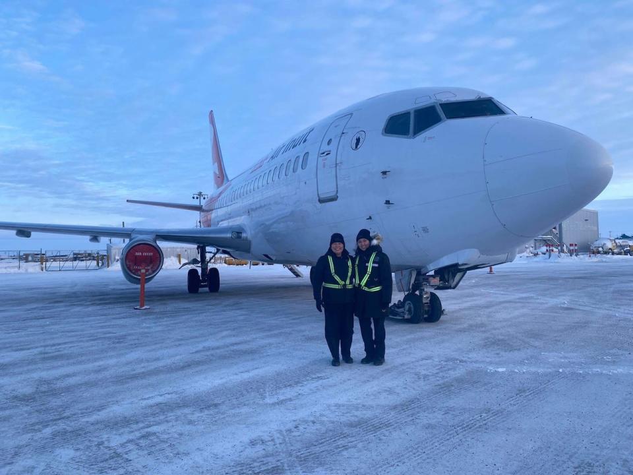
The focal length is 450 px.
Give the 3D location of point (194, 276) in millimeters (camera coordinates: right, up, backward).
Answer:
(-4008, -1293, -14758)

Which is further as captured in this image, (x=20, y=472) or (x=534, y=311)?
(x=534, y=311)

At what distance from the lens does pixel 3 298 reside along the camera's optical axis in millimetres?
13570

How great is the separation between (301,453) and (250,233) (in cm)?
1019

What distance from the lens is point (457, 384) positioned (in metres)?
4.05

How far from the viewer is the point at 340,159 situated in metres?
7.89

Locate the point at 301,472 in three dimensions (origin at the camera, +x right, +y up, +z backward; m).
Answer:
(-0.08, -1.31, -2.50)

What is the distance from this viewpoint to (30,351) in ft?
19.3

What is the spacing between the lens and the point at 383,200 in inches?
271

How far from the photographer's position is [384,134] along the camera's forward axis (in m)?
7.19

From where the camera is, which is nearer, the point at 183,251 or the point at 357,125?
the point at 357,125

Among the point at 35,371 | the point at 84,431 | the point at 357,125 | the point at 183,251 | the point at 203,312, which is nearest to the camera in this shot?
the point at 84,431

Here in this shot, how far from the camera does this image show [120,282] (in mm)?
21938

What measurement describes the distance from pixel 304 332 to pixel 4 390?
382 centimetres

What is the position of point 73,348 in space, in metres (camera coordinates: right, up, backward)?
(-3.27, -1.49, -6.02)

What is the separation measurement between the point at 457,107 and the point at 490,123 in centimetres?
80

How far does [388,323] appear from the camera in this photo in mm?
7613

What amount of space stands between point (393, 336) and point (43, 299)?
1147 cm

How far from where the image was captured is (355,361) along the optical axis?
5.06 metres

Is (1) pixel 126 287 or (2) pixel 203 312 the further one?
(1) pixel 126 287

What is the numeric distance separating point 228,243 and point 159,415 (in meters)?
9.95

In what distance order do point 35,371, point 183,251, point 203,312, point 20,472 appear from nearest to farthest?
point 20,472, point 35,371, point 203,312, point 183,251

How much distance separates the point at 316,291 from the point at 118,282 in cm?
1970
